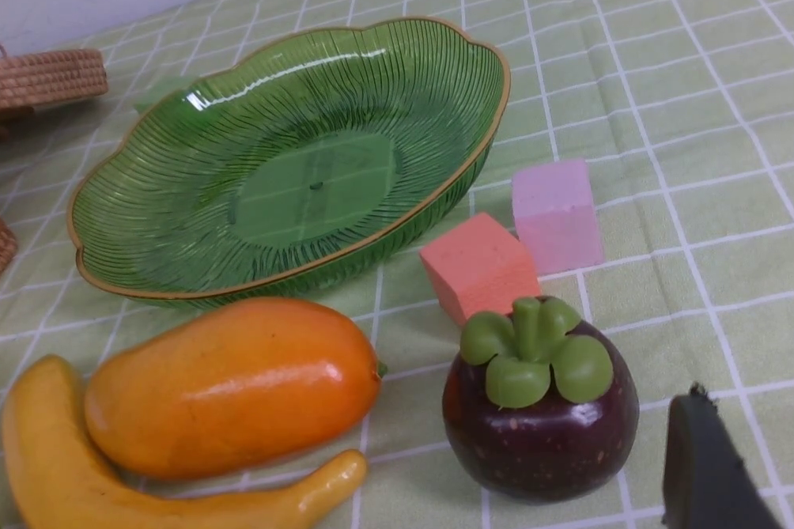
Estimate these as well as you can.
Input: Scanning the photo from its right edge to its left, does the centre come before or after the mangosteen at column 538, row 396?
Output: after
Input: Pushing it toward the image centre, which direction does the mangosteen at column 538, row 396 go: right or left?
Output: left
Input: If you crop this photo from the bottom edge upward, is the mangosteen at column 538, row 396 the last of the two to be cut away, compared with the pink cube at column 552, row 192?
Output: no
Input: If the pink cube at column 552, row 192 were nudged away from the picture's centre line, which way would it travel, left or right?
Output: right
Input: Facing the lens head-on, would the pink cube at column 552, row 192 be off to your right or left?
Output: left
